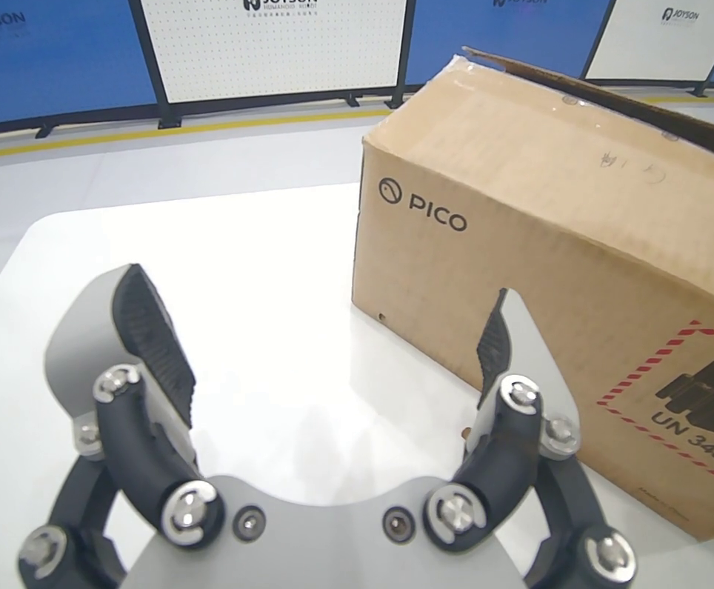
Give me the depth of the surface at (475, 168). In cm, please. Round it. Digits only.

20

Depth estimate for the surface at (633, 132), please. In cm, please. Round it. Digits only.

21

Looking at this photo, what's the depth of the surface at (82, 154) in cm? Round it. Digits only.

175

